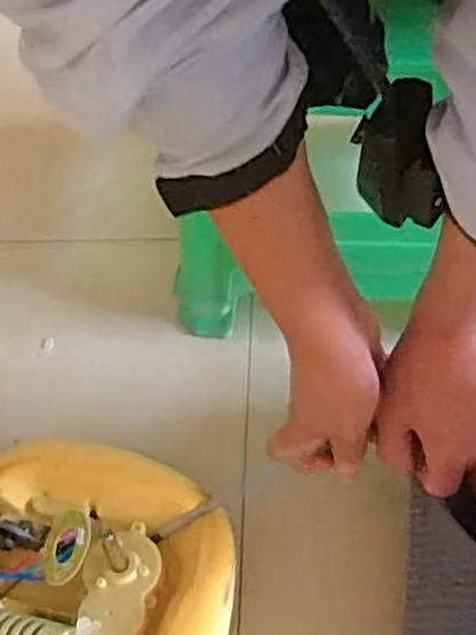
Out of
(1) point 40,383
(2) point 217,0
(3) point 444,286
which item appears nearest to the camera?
(2) point 217,0

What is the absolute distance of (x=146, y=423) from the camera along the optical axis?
613 mm

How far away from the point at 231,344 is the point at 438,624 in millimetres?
286

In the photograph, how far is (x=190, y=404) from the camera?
0.62 meters

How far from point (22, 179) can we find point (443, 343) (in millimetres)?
599

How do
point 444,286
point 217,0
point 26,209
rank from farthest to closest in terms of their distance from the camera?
point 26,209, point 444,286, point 217,0

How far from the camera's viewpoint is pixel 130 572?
1.546 ft

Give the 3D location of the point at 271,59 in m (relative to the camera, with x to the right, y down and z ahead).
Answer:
(0.013, -0.098, 0.304)

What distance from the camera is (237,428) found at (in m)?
0.59

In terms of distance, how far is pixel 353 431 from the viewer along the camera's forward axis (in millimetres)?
431

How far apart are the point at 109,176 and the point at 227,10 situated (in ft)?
1.86

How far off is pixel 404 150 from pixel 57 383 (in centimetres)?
39.7

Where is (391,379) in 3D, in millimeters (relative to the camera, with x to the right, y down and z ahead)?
(87, 36, 431)

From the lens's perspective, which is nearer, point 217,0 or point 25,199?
point 217,0

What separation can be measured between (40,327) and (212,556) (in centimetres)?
28.8

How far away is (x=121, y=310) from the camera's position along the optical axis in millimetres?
679

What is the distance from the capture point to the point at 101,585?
1.533 ft

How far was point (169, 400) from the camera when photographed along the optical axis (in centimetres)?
62.4

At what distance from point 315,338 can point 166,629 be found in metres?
0.20

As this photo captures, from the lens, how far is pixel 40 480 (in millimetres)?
514

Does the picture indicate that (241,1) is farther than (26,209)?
No

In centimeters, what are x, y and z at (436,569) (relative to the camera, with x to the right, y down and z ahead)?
(12.2, 15.4, 45.2)

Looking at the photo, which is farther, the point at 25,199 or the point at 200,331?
the point at 25,199
